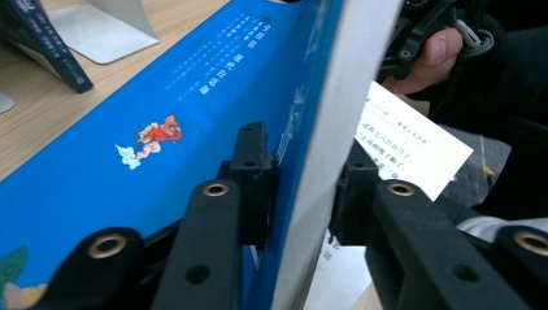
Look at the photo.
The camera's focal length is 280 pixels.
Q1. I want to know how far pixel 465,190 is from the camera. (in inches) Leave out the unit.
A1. 49.8

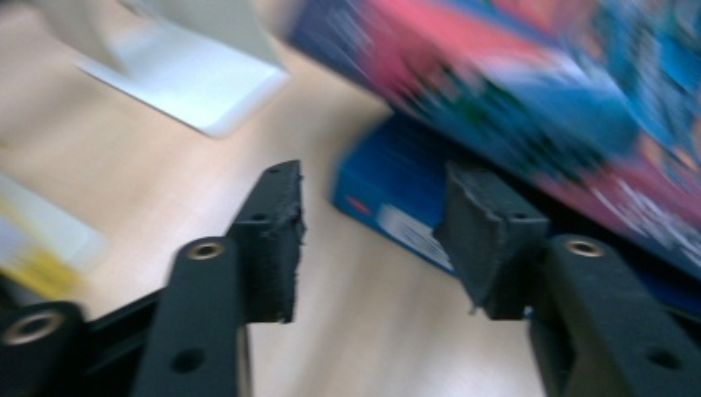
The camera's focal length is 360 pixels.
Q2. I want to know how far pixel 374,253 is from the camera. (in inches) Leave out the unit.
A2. 7.7

